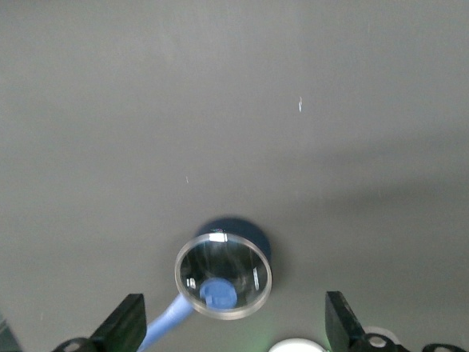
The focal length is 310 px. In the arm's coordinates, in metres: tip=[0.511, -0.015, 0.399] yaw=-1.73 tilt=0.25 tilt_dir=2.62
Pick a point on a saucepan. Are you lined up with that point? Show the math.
Saucepan: at (224, 271)
Going straight down, the gripper lands at: (270, 158)
Gap right in the picture ≈ -0.077 m
Gap up in the picture ≈ -0.183 m
Picture right, in the arm's axes = (cos(yaw), sin(yaw)) = (cos(-1.73), sin(-1.73)) = (-0.159, -0.987)
Picture up, in the arm's axes = (-sin(yaw), cos(yaw)) = (0.987, -0.159)
Move = gap right × picture right + gap up × picture up = -0.077 × (-0.159, -0.987) + (-0.183) × (0.987, -0.159) = (-0.168, 0.105) m
Goal = tip + move = (0.511, -0.015) + (-0.168, 0.105) = (0.343, 0.090) m
Length of the move = √((-0.168)² + 0.105²) = 0.198 m
Lined up (within 0.02 m)? 0.198 ≥ 0.02, so no
